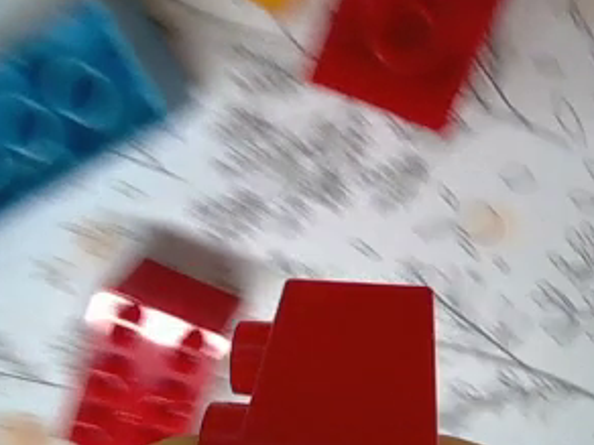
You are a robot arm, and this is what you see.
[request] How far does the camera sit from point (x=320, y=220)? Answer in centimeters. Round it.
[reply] About 19 cm.
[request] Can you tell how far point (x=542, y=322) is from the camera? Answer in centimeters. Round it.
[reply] About 19 cm.
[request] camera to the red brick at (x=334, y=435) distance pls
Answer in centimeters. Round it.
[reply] About 8 cm.
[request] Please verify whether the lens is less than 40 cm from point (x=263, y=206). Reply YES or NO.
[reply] YES.
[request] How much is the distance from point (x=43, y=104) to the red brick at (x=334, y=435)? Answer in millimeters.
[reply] About 123 mm.
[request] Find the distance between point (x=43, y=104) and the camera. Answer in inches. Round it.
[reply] About 7 in.
